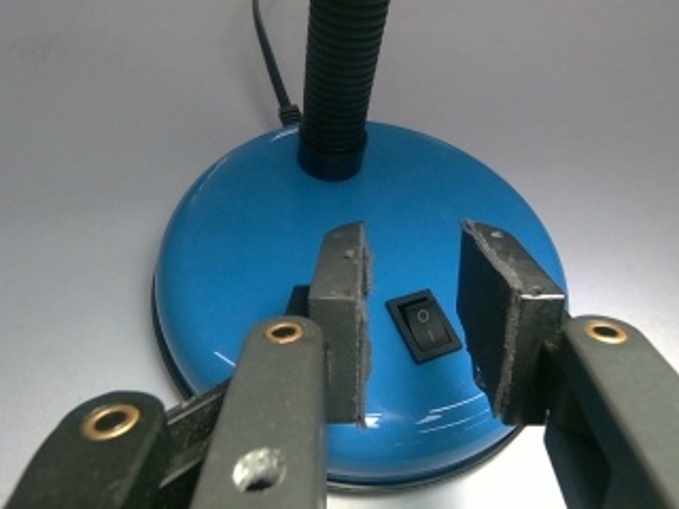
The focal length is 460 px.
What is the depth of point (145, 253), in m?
0.163
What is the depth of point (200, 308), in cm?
12.8
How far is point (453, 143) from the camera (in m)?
0.225
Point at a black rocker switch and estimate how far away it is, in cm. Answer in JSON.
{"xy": [421, 323], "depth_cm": 13.0}
